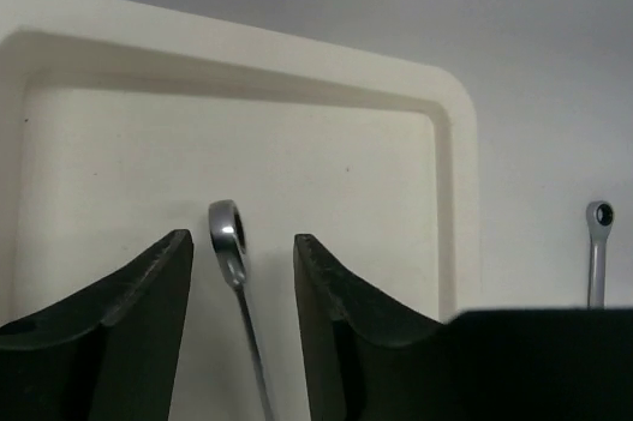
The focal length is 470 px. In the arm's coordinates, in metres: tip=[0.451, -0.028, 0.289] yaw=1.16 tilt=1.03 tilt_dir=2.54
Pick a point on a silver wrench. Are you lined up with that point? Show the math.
Silver wrench: pixel (230, 235)
Going straight down, the gripper lands at: (228, 241)
Offset right in the picture ≈ 0.000 m
Offset up in the picture ≈ 0.002 m
Picture right, in the arm's axes = (cos(yaw), sin(yaw)) = (cos(1.16), sin(1.16)) = (0.399, 0.917)
Picture up, in the arm's axes = (-sin(yaw), cos(yaw)) = (-0.917, 0.399)
Move = offset right × picture right + offset up × picture up = 0.000 × (0.399, 0.917) + 0.002 × (-0.917, 0.399) = (-0.002, 0.001) m
New position = tip + move = (0.451, -0.028) + (-0.002, 0.001) = (0.449, -0.027) m
Length of the move = √((-0.002)² + 0.001²) = 0.002 m
Lined up (within 0.02 m)? 0.002 < 0.02, so yes
